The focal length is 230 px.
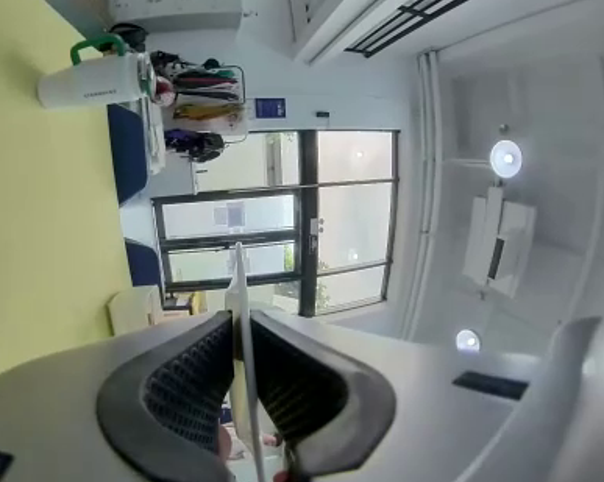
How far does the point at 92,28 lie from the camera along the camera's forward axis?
1085 mm

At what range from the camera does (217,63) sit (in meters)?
2.379

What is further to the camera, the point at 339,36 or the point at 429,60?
the point at 429,60

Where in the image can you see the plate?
(238, 284)

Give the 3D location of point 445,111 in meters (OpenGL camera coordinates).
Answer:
(2.717, 2.162, -3.767)

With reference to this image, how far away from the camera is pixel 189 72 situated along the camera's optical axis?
2.145 meters

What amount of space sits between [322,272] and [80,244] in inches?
174.08

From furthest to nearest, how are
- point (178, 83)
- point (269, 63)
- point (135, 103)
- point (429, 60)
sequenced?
point (429, 60) → point (269, 63) → point (178, 83) → point (135, 103)

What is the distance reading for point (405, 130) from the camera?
4112mm

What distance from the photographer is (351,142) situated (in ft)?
13.250

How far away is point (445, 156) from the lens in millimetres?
4012

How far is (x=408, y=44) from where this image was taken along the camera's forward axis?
3.113m

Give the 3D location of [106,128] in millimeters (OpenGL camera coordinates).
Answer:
(-605, 345, -520)

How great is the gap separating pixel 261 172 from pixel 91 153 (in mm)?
3314

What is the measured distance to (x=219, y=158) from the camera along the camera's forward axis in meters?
3.297

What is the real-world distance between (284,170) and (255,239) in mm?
1267

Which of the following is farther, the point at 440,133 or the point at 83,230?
the point at 440,133

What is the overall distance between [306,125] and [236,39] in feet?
5.569
